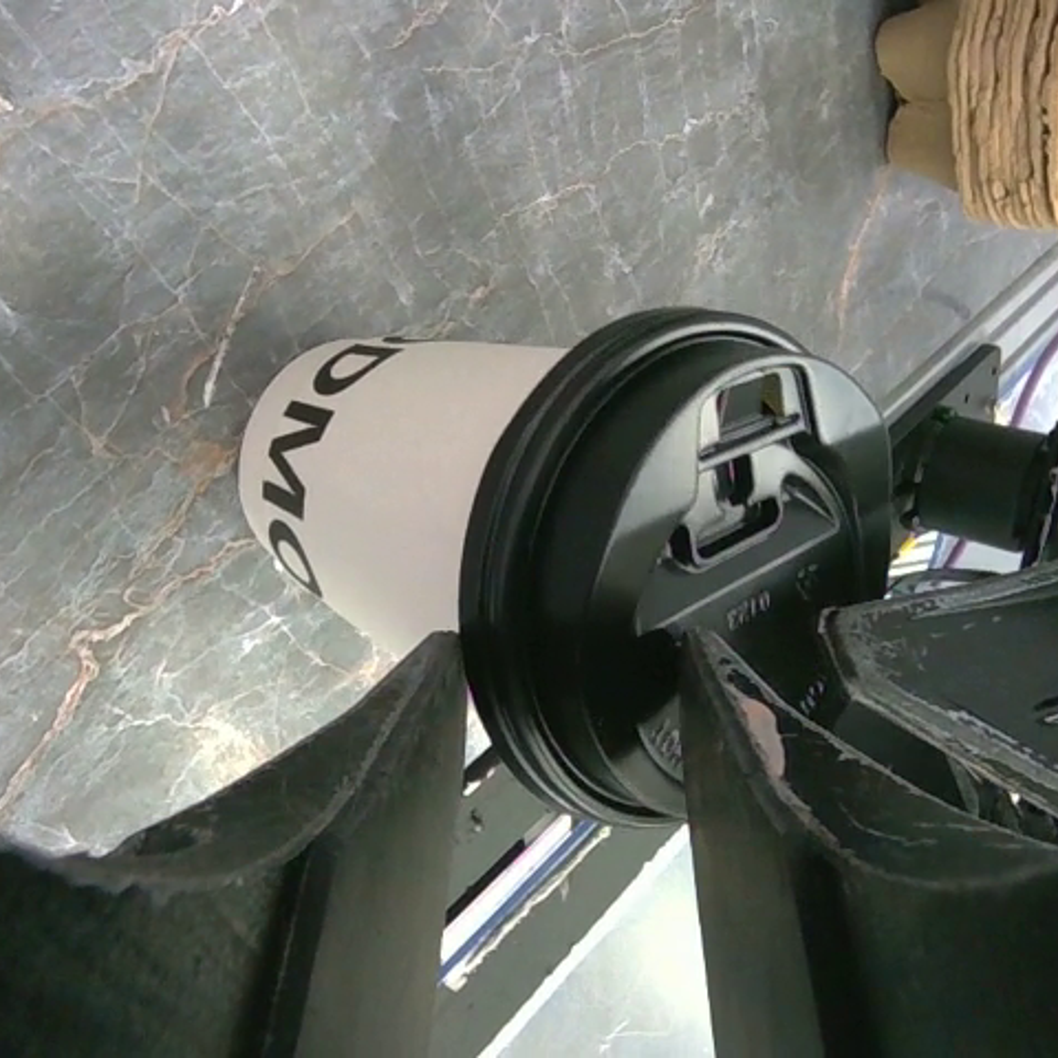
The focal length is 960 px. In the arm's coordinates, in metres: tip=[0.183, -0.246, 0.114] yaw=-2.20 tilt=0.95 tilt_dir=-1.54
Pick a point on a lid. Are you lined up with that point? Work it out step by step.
Lid: at (668, 574)
Spot straight below the gripper: (424, 590)
Error right in the picture: about 0.012 m
Error up in the picture: about 0.012 m
Picture right, in the arm's axes = (cos(yaw), sin(yaw)) = (cos(-2.20), sin(-2.20)) = (-0.589, -0.808)
Picture up, in the arm's axes = (-sin(yaw), cos(yaw)) = (0.808, -0.589)
Move = error right * picture right + error up * picture up = 0.012 * (-0.589, -0.808) + 0.012 * (0.808, -0.589) = (0.003, -0.017) m
Target = tip + move = (0.183, -0.246) + (0.003, -0.017) = (0.186, -0.263) m
Distance to move = sqrt(0.003^2 + (-0.017)^2) = 0.017 m
Lined up (within 0.02 m)? 0.017 < 0.02, so yes
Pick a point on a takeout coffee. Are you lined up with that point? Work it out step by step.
Takeout coffee: at (382, 474)
Spot straight below the gripper: (424, 590)
Error right in the picture: about 0.001 m
Error up in the picture: about 0.019 m
Picture right, in the arm's axes = (cos(yaw), sin(yaw)) = (cos(-2.20), sin(-2.20)) = (-0.589, -0.808)
Picture up, in the arm's axes = (-sin(yaw), cos(yaw)) = (0.808, -0.589)
Move = error right * picture right + error up * picture up = 0.001 * (-0.589, -0.808) + 0.019 * (0.808, -0.589) = (0.015, -0.012) m
Target = tip + move = (0.183, -0.246) + (0.015, -0.012) = (0.198, -0.258) m
Distance to move = sqrt(0.015^2 + (-0.012)^2) = 0.019 m
Lined up (within 0.02 m)? 0.019 < 0.02, so yes
